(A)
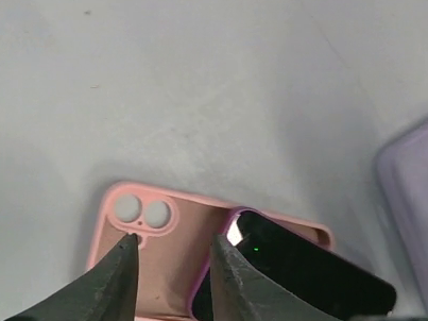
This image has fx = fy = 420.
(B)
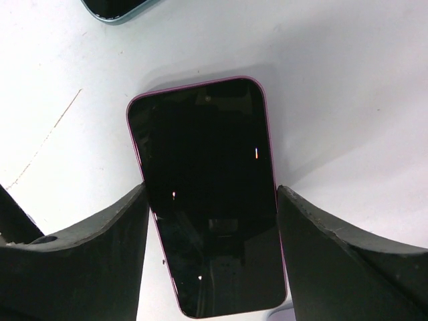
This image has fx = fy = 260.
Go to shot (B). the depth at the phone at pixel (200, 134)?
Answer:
I'd estimate 0.132 m.
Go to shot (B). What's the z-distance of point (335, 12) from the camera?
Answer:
Estimated at 0.128 m.
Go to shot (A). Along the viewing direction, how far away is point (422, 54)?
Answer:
I'd estimate 0.302 m.
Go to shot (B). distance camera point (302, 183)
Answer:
It's roughly 0.153 m from the lens.
